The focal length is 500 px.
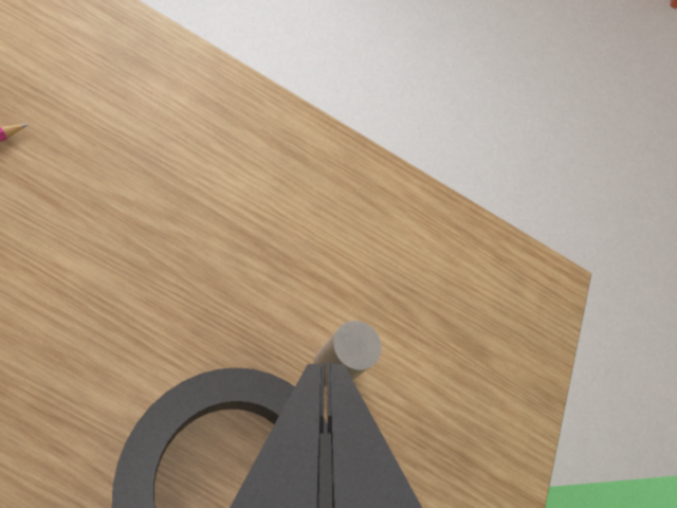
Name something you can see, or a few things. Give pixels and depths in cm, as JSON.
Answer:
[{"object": "cylinder", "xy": [350, 348], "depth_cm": 27.5}]

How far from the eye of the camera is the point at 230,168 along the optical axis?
361 mm

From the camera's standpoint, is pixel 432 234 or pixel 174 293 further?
pixel 432 234

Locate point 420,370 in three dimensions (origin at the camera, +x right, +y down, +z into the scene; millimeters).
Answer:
(55, 78, 332)

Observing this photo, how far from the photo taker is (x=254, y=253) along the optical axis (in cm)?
33.6

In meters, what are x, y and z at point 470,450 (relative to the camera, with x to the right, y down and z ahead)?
(0.084, 0.125, 0.317)

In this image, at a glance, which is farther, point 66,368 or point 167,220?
point 167,220

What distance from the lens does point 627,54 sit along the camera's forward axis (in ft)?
6.882

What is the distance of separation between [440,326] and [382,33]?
1.546 meters

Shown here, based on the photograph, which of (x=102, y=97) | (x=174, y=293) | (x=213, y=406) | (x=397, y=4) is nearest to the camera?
(x=213, y=406)

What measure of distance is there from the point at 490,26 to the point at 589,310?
1.138m

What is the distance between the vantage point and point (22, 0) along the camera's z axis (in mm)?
374

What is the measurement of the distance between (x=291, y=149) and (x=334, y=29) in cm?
139.0

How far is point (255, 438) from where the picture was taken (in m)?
0.283

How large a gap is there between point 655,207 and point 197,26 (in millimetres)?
1578

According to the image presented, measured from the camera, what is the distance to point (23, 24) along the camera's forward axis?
0.365 meters

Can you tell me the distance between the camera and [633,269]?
1.516 metres

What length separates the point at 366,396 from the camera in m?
0.313
